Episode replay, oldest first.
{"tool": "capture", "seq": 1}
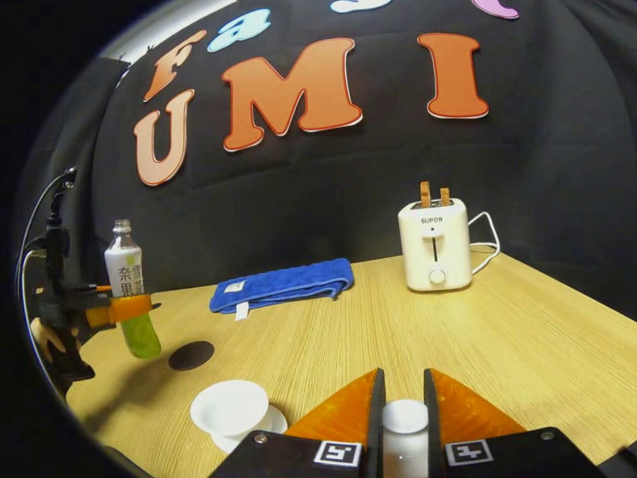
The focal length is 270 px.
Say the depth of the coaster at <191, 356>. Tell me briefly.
About 411 mm from the camera.
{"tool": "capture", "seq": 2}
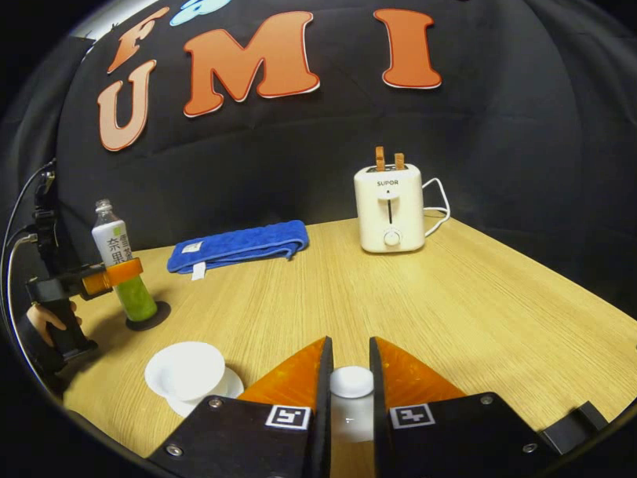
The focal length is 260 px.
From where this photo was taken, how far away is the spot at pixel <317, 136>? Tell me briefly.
Around 644 mm.
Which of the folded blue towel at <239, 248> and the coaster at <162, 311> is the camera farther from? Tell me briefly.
My answer is the folded blue towel.
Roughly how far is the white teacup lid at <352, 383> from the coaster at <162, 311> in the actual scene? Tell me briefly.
418 mm or so.
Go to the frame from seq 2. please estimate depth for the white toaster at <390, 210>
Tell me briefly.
Somewhere near 458 mm.
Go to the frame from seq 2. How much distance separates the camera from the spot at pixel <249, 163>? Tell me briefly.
It's about 678 mm away.
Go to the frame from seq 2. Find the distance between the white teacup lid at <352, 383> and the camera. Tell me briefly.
The camera is 105 mm from the white teacup lid at <352, 383>.
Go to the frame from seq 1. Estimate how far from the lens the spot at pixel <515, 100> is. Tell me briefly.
It's about 523 mm away.
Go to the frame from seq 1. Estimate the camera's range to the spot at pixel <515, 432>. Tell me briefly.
Around 52 mm.
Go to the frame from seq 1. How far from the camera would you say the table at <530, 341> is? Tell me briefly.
Looks like 224 mm.
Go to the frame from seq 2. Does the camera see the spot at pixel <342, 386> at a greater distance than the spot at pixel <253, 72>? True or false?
False
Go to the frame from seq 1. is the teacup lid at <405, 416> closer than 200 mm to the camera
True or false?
True
